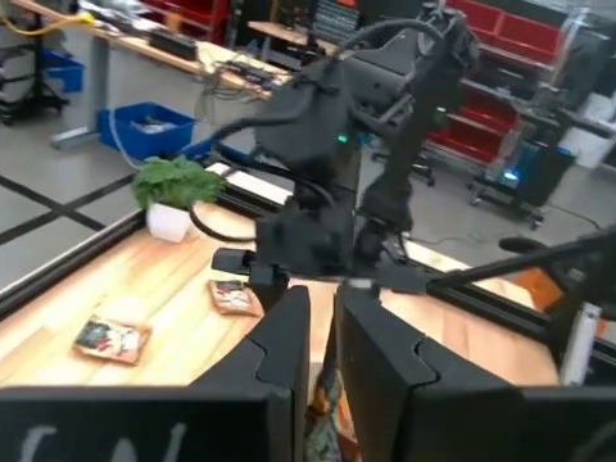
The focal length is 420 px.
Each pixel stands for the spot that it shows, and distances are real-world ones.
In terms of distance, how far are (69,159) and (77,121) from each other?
2.098 ft

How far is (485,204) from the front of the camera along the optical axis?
4.004m

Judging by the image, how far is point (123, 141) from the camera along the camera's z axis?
2.691 meters

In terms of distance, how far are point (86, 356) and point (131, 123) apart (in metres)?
2.597

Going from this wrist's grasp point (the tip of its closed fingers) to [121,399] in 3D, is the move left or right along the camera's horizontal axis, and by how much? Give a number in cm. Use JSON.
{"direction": "left", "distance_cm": 2.0}

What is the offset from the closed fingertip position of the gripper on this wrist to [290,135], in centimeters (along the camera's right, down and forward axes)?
(-1.7, -8.7, 18.0)

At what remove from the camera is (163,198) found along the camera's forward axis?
630 mm

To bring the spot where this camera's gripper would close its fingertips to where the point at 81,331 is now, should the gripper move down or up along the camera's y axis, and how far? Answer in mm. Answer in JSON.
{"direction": "down", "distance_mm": 99}

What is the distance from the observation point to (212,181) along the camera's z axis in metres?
0.646

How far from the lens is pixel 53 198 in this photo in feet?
6.939

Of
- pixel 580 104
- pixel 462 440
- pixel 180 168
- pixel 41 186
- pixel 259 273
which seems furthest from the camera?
pixel 580 104

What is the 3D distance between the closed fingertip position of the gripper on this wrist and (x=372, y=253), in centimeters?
67.7

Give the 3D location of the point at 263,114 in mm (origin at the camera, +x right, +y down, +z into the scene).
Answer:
(-32, -84, 300)

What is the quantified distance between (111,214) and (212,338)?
1.878 metres

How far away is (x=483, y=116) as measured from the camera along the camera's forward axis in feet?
13.390

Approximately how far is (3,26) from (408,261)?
2.851m

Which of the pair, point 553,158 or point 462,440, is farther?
point 553,158

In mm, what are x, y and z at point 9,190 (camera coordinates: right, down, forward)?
(-1547, -210, 2057)

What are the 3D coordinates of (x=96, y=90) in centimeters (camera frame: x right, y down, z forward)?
(-143.1, -95.3, 273.3)

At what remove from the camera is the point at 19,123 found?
268.9cm

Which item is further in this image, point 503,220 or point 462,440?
point 503,220

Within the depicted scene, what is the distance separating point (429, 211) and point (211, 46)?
208.1 cm

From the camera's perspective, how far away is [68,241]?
1.875 metres

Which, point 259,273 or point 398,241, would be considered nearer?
point 259,273

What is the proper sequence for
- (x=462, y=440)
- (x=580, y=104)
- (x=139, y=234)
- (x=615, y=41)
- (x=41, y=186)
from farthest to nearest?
(x=615, y=41) → (x=580, y=104) → (x=41, y=186) → (x=139, y=234) → (x=462, y=440)

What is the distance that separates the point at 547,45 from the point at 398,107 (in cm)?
441.7

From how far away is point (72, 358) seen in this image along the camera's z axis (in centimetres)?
44.5
